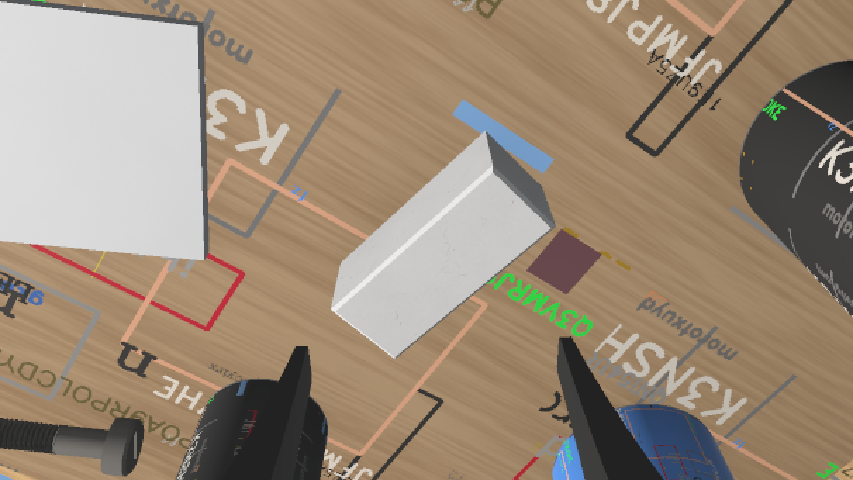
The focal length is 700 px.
The distance from the fingertips to the block at (442, 247) is 2.4 inches.
In the gripper's forward direction, the gap from the tips to the surface at (285, 221) measures 3.7 inches.
To grasp the tile at (103, 130), the jaws have to slide left.
The bolt at (79, 441) lies at roughly 11.2 inches from the camera.
Aligning the TCP with the bolt at (79, 441) requires a shift to the left.
Measured left/right from the fingertips, the surface at (442, 55) sits 0.2 inches right.
Measured sideways from the fingers, the position of the surface at (285, 221) is 2.1 inches left.
